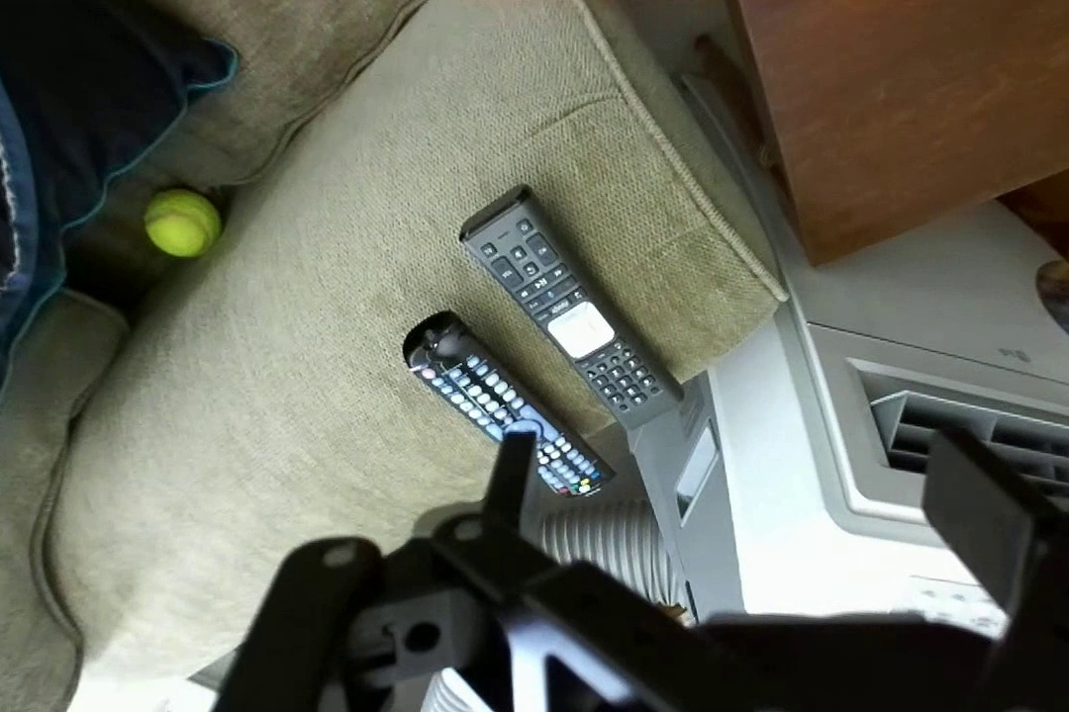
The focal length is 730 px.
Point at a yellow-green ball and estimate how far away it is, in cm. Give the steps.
Location: (180, 223)
Edges: (166, 253), (197, 192)
Size in pixels = sqrt((197 - 166)^2 + (253 - 192)^2) = 68 px
Physical size ≈ 6.4 cm
Depth = focal length * physical size / size in pixels = 730 * 6.4 / 68 = 68.7 cm
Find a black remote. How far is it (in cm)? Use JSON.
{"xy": [484, 390], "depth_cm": 48.1}
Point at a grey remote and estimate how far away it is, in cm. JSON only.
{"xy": [544, 284], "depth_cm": 44.4}
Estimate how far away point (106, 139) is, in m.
0.54
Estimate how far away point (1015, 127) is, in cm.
57.1
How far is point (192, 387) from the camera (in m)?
0.58
